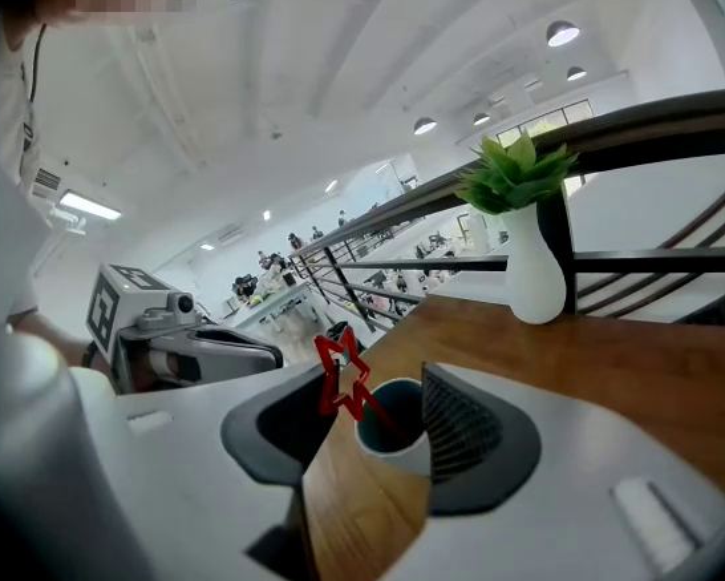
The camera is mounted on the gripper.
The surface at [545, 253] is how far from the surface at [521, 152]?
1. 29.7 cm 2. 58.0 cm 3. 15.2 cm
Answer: 3
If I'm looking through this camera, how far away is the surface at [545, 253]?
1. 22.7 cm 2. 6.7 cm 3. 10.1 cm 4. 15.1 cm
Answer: 1
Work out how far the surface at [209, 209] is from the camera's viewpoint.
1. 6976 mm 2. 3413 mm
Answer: 2
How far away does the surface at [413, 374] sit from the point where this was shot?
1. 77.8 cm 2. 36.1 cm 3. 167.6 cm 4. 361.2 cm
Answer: 2
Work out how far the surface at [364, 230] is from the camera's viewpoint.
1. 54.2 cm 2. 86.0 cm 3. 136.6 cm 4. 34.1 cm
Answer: 2
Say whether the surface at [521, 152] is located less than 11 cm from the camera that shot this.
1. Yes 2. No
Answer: 2
